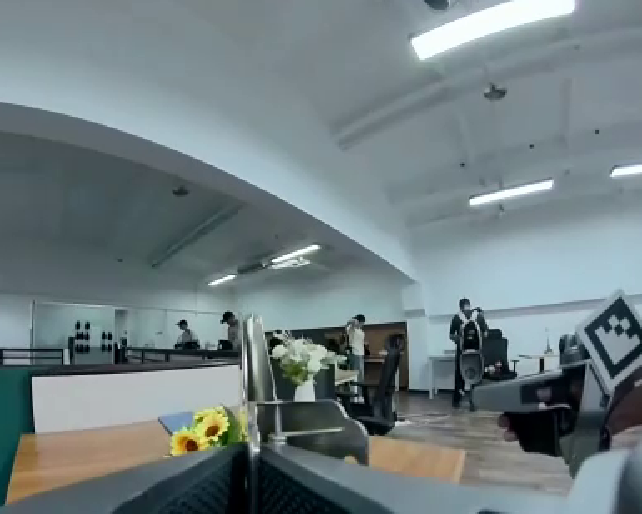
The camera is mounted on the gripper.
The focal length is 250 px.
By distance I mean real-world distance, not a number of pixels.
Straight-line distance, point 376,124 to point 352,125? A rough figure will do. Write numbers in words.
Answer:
Twenty-seven centimetres
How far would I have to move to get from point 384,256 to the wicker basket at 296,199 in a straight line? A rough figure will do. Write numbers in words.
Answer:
Not in the image
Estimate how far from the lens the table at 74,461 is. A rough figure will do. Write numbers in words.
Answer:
Twenty-eight centimetres
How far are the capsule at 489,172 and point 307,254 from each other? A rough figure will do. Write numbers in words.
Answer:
Capsule not visible
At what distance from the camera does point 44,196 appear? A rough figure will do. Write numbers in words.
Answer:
Two hundred forty-one centimetres
